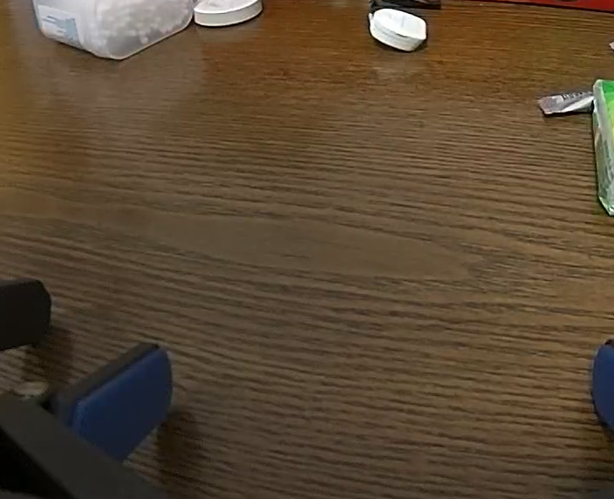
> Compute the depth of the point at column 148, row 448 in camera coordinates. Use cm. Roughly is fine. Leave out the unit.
15
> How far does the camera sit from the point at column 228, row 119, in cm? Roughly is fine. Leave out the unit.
27
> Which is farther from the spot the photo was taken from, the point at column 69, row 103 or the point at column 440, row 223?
point at column 69, row 103
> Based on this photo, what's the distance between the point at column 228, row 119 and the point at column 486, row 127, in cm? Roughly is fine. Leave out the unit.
11
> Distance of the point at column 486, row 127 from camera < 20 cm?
no
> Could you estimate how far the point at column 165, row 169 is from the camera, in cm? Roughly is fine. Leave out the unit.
24
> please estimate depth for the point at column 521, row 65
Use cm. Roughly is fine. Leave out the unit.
28
